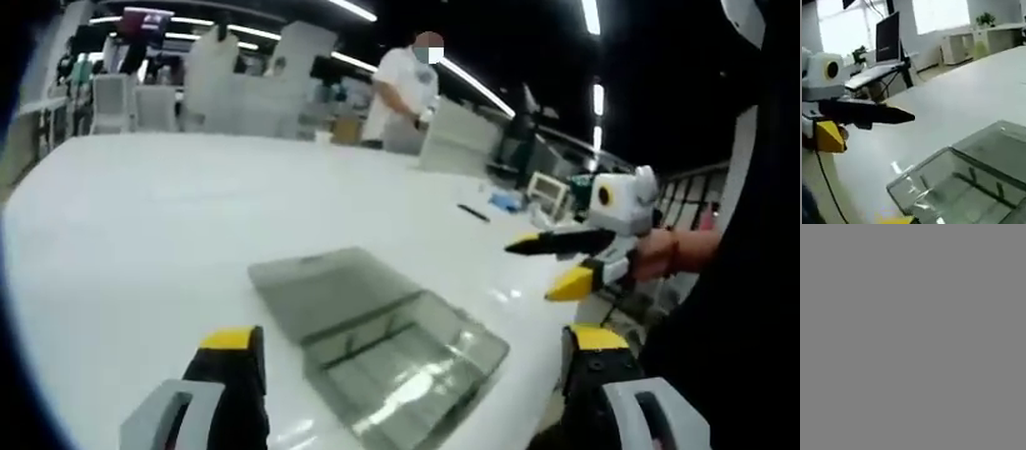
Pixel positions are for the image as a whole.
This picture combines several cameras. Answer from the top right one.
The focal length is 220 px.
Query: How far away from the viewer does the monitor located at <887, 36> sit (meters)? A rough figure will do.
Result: 1.06
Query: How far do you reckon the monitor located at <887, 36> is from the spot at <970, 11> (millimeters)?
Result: 4900
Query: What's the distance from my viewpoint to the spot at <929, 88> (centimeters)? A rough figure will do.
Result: 87
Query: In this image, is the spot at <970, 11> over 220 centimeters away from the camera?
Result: Yes
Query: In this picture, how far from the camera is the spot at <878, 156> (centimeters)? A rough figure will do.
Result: 49
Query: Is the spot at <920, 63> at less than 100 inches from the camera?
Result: No
